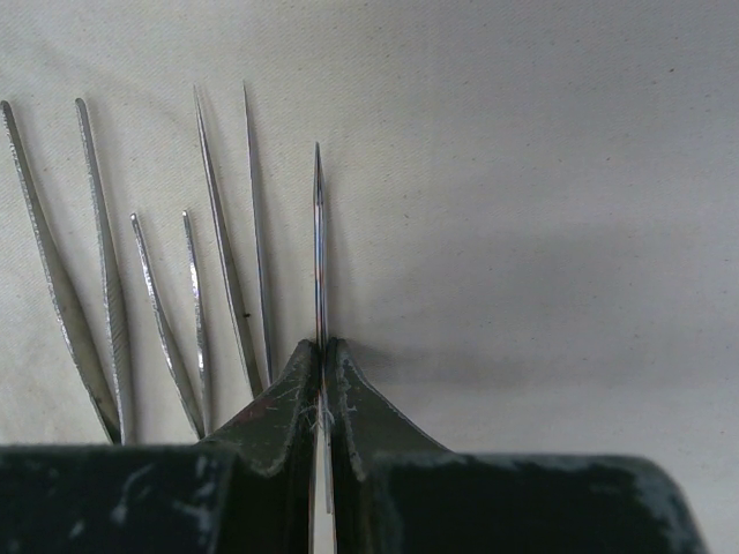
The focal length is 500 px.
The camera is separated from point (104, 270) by 13.4 cm.
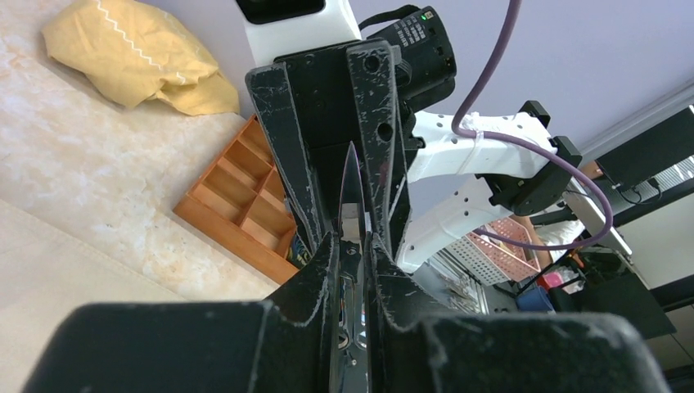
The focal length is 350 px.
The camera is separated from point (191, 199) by 49.6 cm.
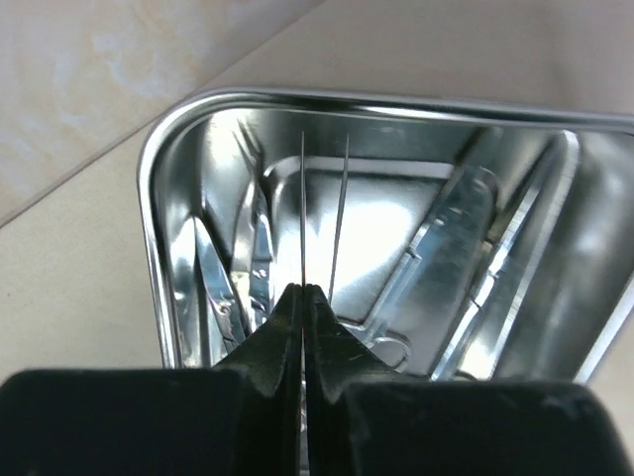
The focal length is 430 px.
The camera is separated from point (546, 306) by 18.7 cm.
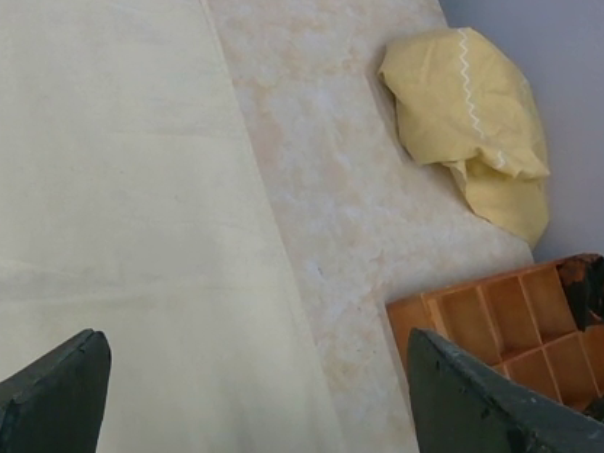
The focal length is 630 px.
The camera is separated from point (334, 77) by 70.3 cm.
